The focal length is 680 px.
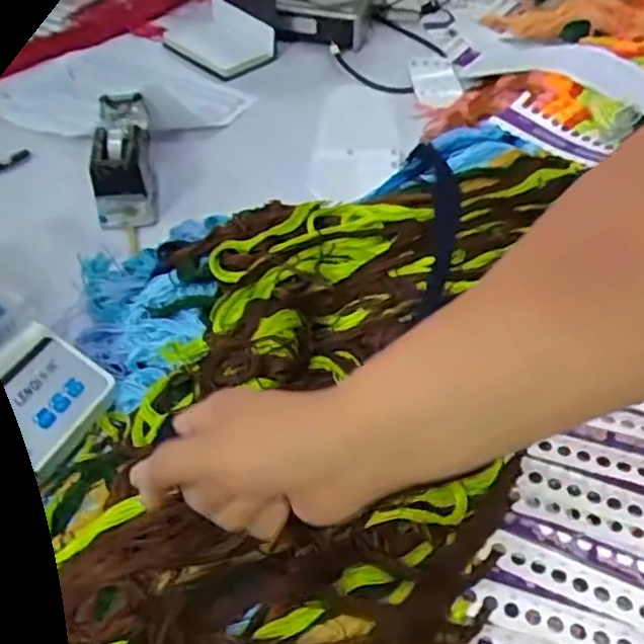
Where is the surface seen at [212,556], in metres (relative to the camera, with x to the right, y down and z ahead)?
(-0.064, 0.137, 0.399)

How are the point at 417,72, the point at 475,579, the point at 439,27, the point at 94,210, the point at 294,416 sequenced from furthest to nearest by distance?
the point at 439,27 → the point at 417,72 → the point at 94,210 → the point at 475,579 → the point at 294,416

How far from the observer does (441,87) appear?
35.89 inches

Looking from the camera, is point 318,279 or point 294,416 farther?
point 318,279

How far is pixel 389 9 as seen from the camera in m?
1.007

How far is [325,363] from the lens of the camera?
0.501 m

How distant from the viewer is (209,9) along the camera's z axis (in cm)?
103.7

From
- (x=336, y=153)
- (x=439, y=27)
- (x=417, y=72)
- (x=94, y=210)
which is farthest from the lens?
(x=439, y=27)

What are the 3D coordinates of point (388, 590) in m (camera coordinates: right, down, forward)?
(0.041, 0.166, 0.423)

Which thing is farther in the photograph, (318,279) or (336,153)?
(336,153)

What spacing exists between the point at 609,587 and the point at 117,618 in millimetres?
305

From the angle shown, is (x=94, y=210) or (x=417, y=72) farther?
(x=417, y=72)

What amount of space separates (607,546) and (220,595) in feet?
0.856

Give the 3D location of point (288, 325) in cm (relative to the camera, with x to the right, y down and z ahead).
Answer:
(-2.5, 0.3, 50.3)

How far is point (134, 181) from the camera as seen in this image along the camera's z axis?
0.689 meters

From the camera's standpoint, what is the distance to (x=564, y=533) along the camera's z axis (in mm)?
473

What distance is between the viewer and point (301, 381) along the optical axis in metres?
0.475

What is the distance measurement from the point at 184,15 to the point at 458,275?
73.8 cm

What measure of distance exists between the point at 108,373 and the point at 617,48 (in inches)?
31.70

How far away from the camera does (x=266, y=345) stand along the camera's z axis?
479 mm

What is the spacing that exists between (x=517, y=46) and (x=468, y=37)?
0.077 meters

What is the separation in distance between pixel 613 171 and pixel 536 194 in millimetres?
375

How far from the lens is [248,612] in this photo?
15.87 inches
